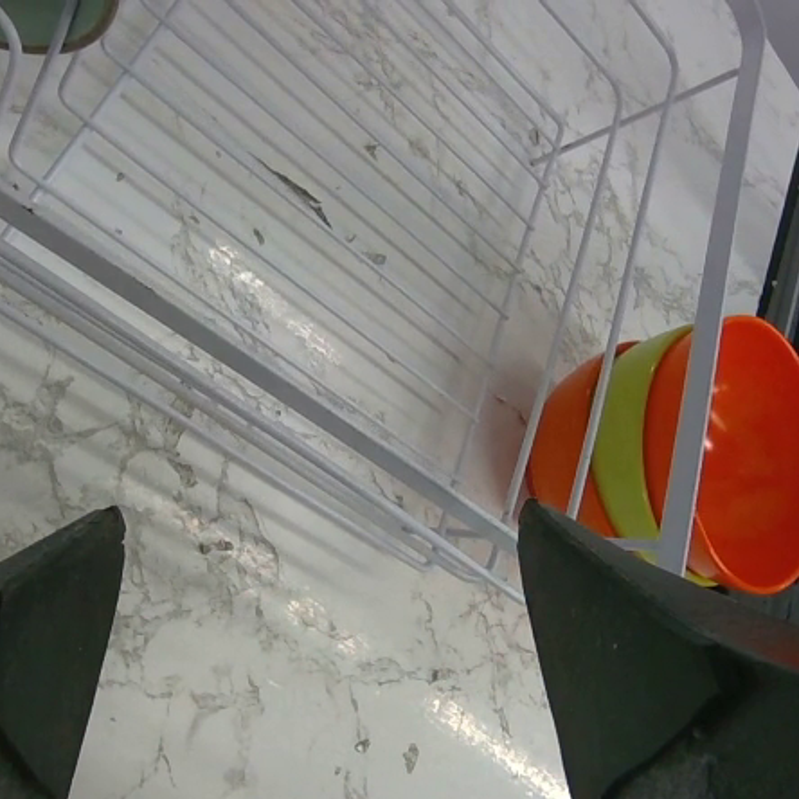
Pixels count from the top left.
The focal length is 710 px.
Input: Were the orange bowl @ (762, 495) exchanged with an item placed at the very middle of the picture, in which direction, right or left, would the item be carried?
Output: right
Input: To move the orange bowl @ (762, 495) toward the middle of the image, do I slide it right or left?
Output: left
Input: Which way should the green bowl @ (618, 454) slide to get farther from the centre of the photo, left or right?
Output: right
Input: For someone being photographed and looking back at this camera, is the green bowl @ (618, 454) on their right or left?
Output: left
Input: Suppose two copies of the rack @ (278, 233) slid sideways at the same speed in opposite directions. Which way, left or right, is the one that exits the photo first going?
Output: left
